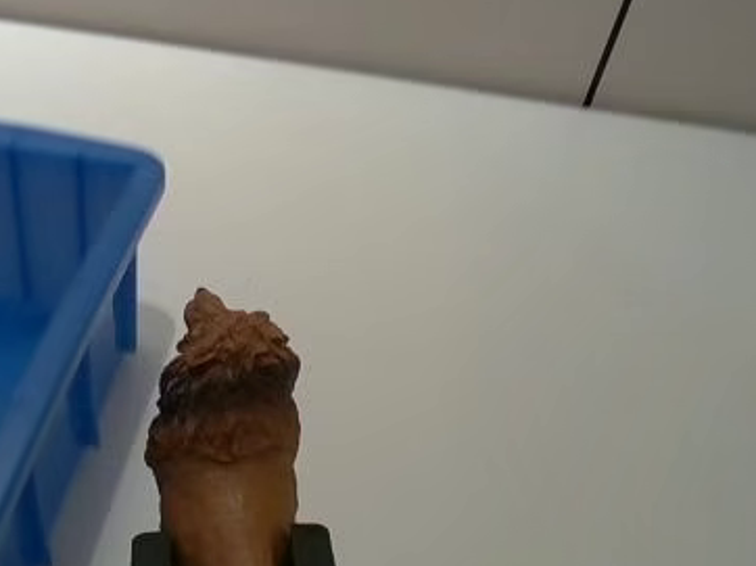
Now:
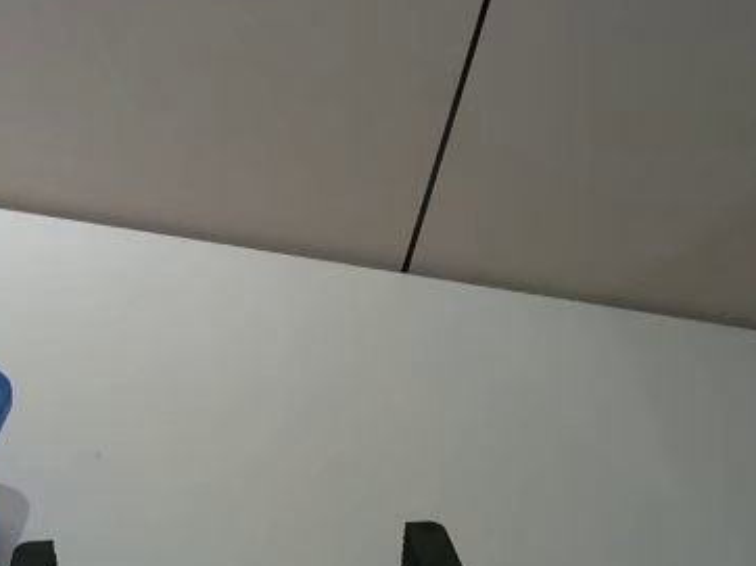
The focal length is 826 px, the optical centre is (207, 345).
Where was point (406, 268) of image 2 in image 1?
[589, 102]
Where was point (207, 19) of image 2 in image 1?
out of view
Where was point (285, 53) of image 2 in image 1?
out of view
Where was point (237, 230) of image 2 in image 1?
[391, 59]
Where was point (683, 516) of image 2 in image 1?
out of view
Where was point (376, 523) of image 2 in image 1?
[574, 360]
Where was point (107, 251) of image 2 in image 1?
[247, 79]
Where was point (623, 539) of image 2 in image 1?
out of view
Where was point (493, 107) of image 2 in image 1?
out of view
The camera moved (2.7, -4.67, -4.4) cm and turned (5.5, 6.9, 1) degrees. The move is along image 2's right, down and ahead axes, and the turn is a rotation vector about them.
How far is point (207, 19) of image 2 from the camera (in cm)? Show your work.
In image 1: out of view, so can't triangulate
Estimated depth ≈ 48.0 cm
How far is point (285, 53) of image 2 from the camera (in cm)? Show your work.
In image 1: out of view, so can't triangulate
Estimated depth ≈ 48.7 cm
